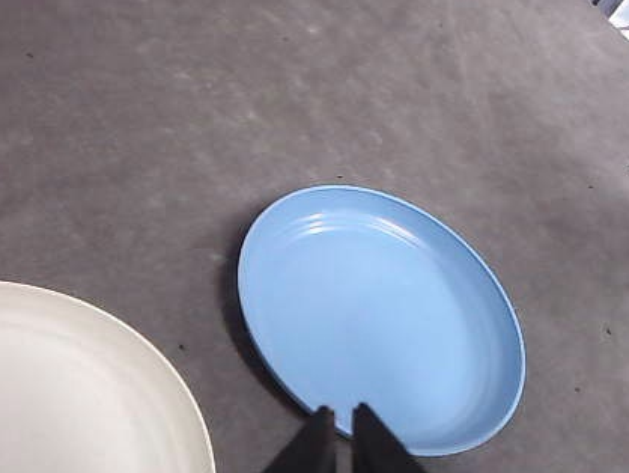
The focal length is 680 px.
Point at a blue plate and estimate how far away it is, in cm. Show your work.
Position in the image: (369, 305)
Endpoints: (248, 233), (515, 408)
Apparent span = √((515 − 248)² + (408 − 233)²) = 319 px
Physical span ≈ 19.7 cm
Distance = focal length × physical span ÷ apparent span = 680 × 19.7 ÷ 319 = 42.0 cm
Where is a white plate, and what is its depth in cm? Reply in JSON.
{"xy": [35, 460], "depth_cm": 31.4}
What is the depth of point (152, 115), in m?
0.483
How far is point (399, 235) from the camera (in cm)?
49.8
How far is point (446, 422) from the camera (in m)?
0.414
